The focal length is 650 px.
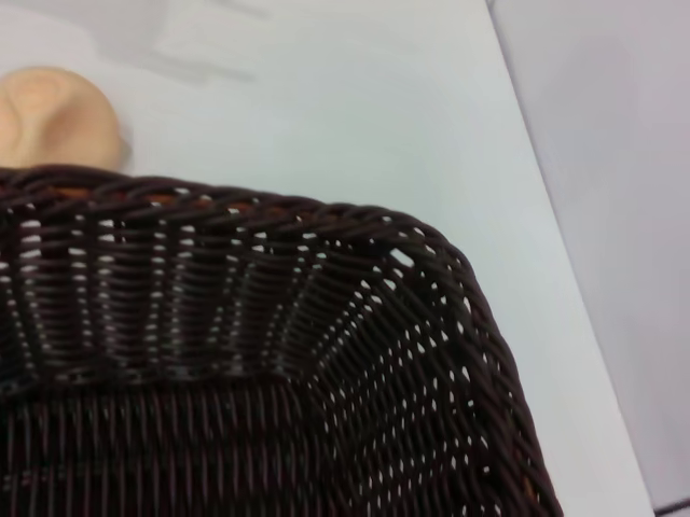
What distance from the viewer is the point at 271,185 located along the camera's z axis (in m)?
0.392

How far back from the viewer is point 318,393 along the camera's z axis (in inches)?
13.76

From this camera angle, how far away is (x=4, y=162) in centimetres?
32.0
